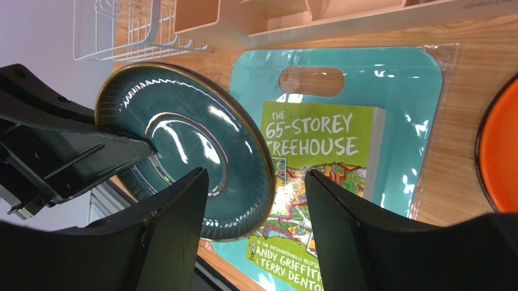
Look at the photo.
How far away from the fingertips is the teal-grey plate at [160, 104], in inches? Answer in JSON.
=> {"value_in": 3.0}
The orange plate at [497, 138] - right of the hand or not? Answer in JSON.
=> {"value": true}
Estimate how far from the lens the orange plate at [497, 138] is. Measure in inches. Answer in JSON.
=> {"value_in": 6.7}
